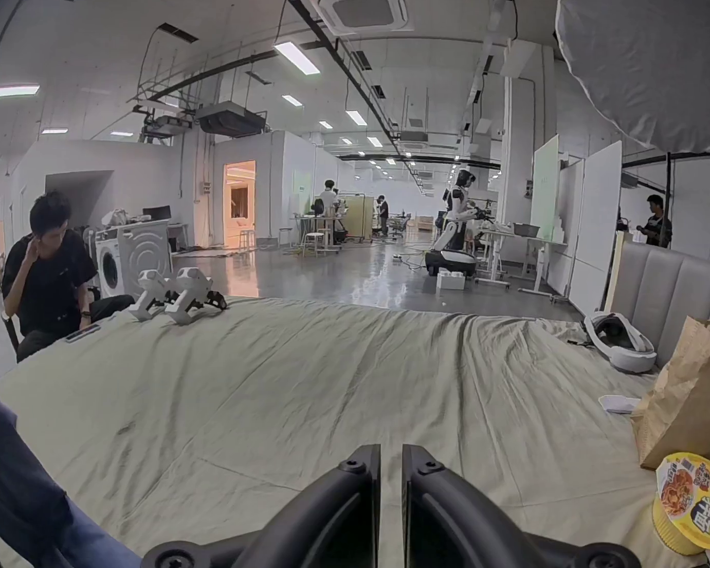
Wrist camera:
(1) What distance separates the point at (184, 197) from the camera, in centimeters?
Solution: It's about 649.2 cm away.
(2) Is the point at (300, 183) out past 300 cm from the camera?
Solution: yes
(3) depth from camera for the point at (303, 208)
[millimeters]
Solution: About 7250 mm.
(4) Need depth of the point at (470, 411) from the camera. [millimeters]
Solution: I'd say 443 mm.
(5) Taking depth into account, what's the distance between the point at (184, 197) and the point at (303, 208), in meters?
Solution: I get 3.073 m.
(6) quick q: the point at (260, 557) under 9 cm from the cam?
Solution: yes
